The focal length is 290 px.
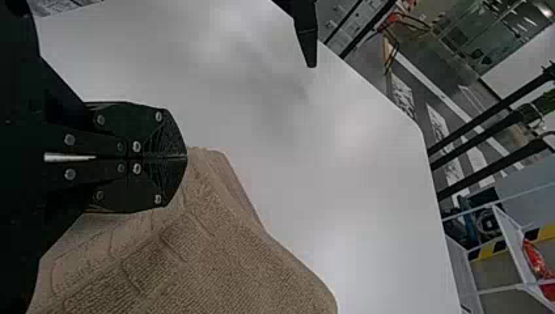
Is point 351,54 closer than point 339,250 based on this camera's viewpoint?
No

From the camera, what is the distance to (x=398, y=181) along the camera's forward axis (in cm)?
48.9

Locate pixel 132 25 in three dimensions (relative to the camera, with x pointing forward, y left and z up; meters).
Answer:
(0.331, 0.175, 0.153)

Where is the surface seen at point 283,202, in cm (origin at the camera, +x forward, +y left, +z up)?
(31.0, -0.2, -5.0)

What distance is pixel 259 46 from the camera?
1.577ft

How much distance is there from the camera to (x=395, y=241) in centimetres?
38.6

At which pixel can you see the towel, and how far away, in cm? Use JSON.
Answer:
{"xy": [216, 261], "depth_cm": 21.7}

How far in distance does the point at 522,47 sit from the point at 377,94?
8260 mm

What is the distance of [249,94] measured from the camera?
38.6cm

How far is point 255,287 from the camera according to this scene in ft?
0.726

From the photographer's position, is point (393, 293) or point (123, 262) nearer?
point (123, 262)

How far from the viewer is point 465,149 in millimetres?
2106

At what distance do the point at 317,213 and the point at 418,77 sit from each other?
207.34 inches

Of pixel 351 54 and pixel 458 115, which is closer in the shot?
pixel 351 54

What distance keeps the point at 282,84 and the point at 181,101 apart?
188 mm

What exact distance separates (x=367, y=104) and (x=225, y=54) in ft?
1.096

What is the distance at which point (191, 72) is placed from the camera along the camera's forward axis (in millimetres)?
344

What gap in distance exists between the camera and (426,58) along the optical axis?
641.7cm
